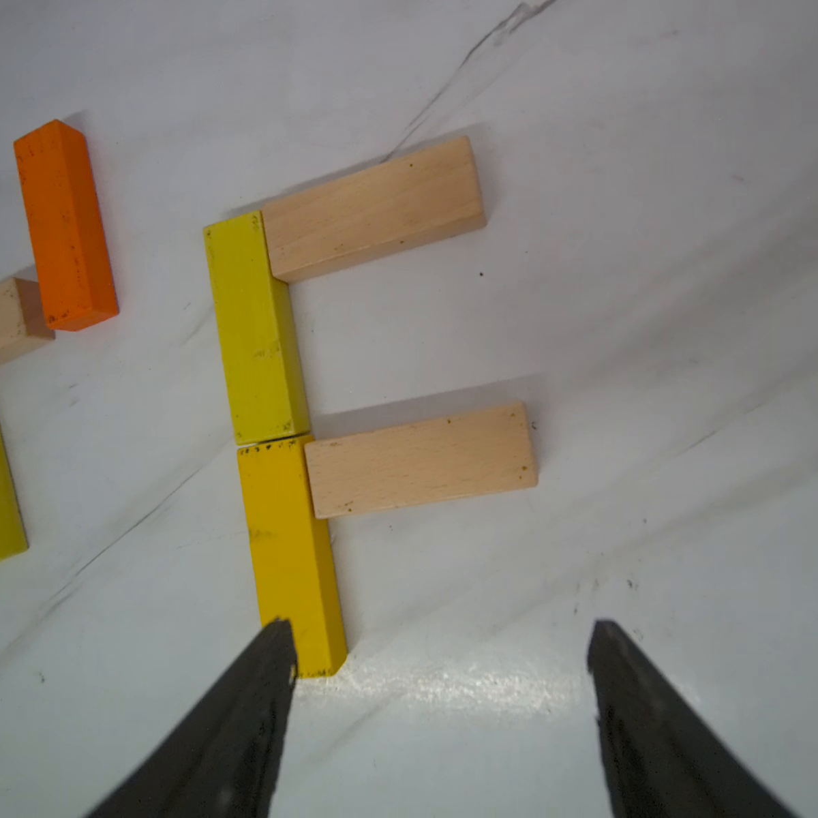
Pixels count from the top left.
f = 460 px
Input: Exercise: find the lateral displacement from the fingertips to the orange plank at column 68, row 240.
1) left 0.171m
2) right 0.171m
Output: 1
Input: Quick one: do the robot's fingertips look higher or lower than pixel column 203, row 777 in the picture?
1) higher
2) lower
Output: 1
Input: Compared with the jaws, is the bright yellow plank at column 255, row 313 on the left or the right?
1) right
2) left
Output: 2
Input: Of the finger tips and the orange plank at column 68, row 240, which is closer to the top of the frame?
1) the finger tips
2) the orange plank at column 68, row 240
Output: 2
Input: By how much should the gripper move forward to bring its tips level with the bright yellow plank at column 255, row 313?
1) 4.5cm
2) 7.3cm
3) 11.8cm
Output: 3
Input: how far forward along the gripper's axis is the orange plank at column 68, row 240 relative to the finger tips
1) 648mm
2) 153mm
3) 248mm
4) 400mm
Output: 2
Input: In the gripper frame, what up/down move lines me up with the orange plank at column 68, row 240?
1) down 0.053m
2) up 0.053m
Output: 2
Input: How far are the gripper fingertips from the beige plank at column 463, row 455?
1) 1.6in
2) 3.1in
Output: 2
